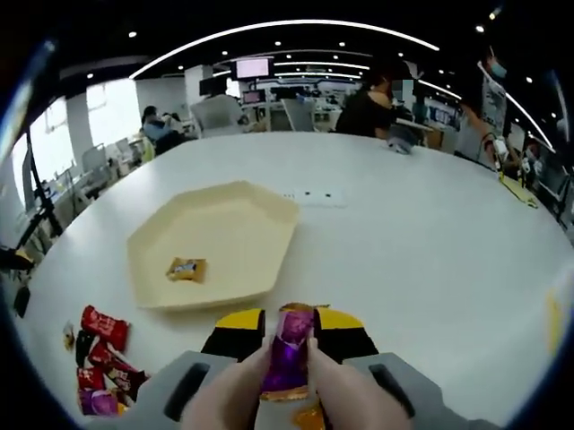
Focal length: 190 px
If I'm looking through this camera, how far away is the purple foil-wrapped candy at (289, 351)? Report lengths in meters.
0.094 meters.

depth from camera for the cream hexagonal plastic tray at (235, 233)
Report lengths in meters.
0.221 meters.

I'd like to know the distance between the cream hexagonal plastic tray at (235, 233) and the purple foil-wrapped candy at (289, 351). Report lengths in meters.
0.156 meters.

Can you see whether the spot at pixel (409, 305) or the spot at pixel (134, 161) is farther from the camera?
The spot at pixel (134, 161).

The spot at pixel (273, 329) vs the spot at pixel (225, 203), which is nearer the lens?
The spot at pixel (273, 329).

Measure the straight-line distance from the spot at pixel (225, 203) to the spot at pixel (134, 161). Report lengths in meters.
4.397 meters.

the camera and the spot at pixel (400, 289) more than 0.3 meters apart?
Nope.

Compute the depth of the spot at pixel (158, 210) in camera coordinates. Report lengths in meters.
0.222 meters.

